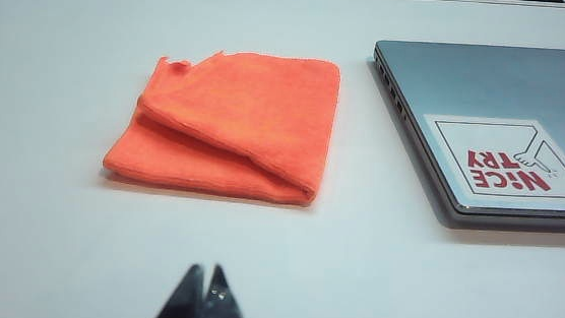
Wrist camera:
Which direction and how far sideways to align the fingertips with the sticker, in m?
Right by 0.182 m.
Depth of the sticker from the viewer, in m?
0.322 m.
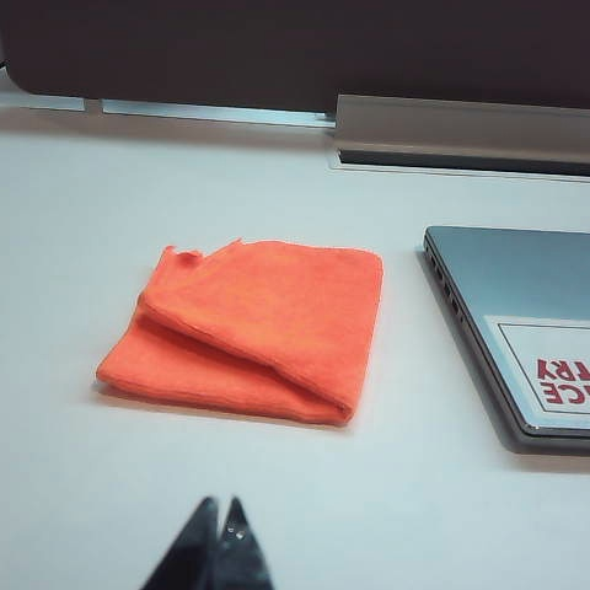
Which direction and how far sideways to align the fingertips with the sticker, in m?
Right by 0.182 m.
Depth of the sticker from the viewer, in m?
0.322 m.
